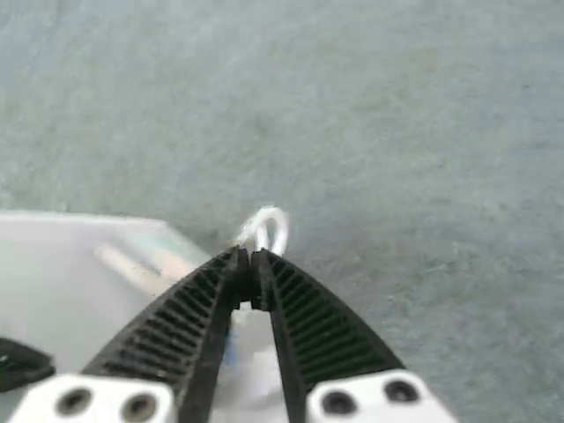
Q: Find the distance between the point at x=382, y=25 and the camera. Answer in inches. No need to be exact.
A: 13
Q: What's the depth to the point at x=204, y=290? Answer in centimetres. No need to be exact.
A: 11
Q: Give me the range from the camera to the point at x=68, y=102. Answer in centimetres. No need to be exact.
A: 31
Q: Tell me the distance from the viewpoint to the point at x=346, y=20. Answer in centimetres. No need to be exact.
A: 32
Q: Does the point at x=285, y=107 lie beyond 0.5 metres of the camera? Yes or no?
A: no
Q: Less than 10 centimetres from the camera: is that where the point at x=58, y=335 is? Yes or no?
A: no
